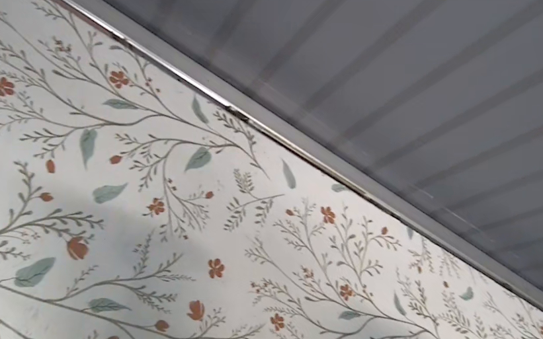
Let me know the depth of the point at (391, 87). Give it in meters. 0.444 m
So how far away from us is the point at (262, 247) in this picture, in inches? 16.0 in
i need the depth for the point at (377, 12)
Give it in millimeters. 390 mm
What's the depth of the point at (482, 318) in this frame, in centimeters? 55.2 cm
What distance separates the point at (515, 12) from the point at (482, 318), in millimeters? 336 mm
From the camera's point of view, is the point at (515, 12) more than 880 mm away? No
